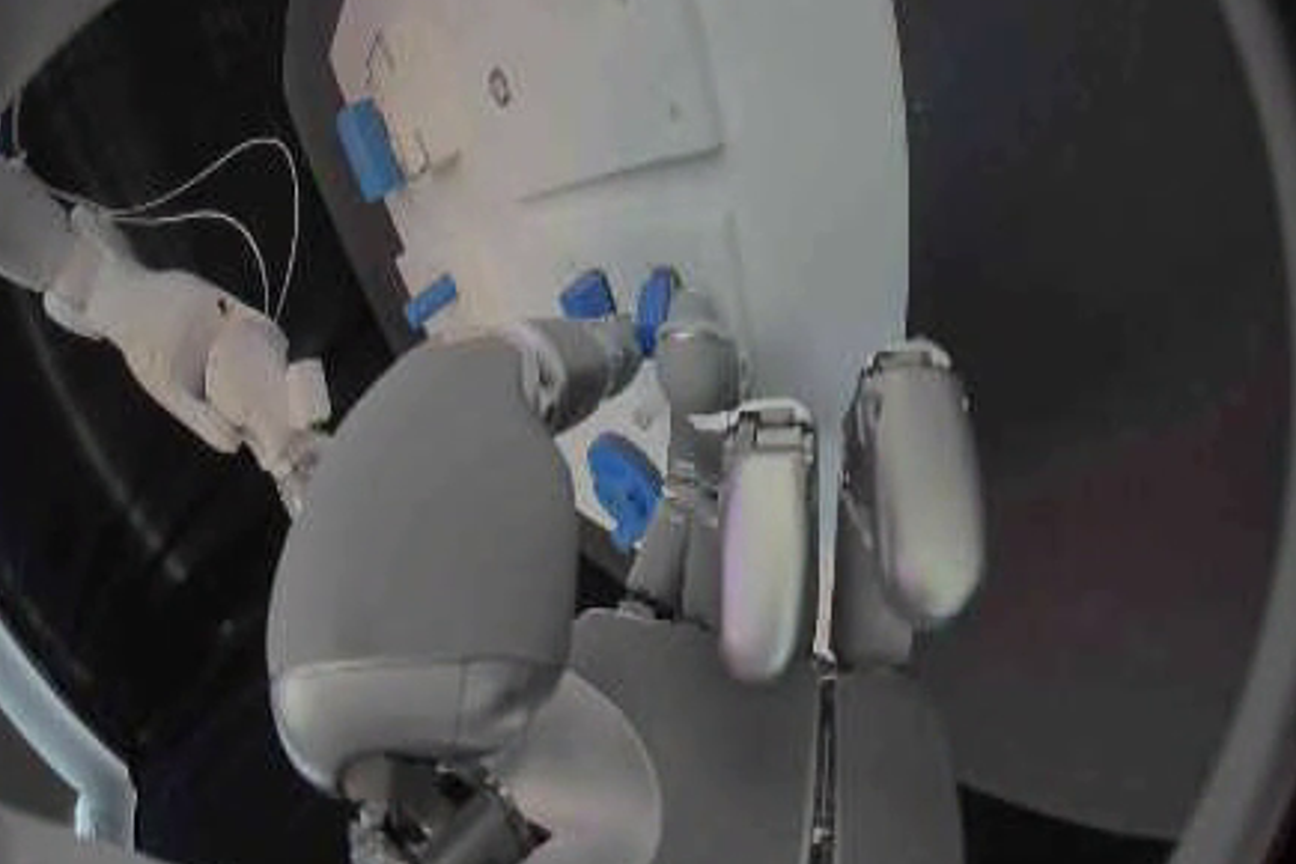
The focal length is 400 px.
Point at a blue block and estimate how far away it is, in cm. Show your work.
Location: (361, 129)
Opposite edges: (353, 106), (384, 193)
Size in pixels = sqrt((384 - 353)^2 + (193 - 106)^2) = 92 px
Physical size ≈ 5.8 cm
Depth = focal length * physical size / size in pixels = 400 * 5.8 / 92 = 25.2 cm
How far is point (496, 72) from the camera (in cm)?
14.2
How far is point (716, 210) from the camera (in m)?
0.118
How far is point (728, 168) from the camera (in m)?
0.110
